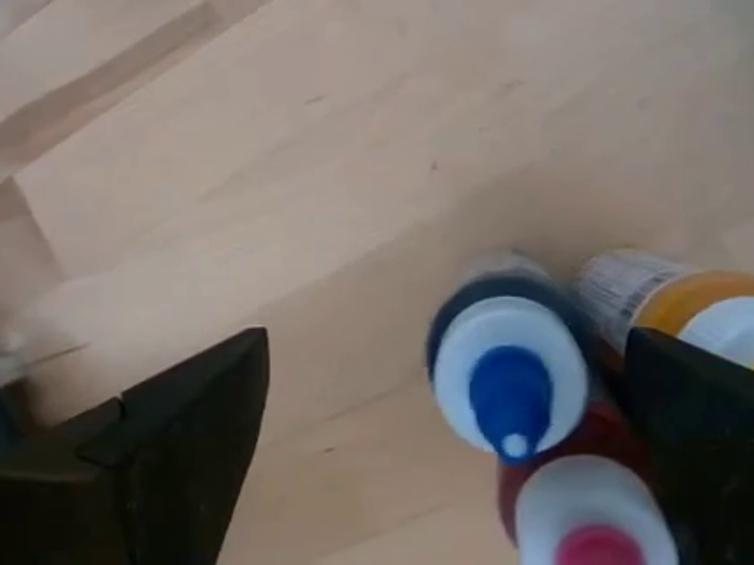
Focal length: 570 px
Q1. Distance from the end of the fingers to the blue-capped bottle, please.
A1. 1.9 centimetres

Q2. Needed: the hand-frame displacement taking the fingertips to the blue cap.
A2. 1.5 centimetres to the right, then 0.4 centimetres down, then 1.3 centimetres back

